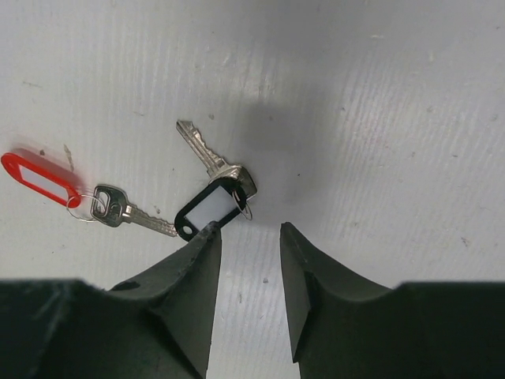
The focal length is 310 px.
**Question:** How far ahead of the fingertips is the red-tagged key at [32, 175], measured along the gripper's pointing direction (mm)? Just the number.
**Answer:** 36

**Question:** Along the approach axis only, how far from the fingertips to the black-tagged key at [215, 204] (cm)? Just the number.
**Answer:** 1.9

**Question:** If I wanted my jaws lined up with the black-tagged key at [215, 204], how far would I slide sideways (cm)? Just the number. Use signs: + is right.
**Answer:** -2.0

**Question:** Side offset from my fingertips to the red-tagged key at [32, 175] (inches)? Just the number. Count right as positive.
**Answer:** -4.9

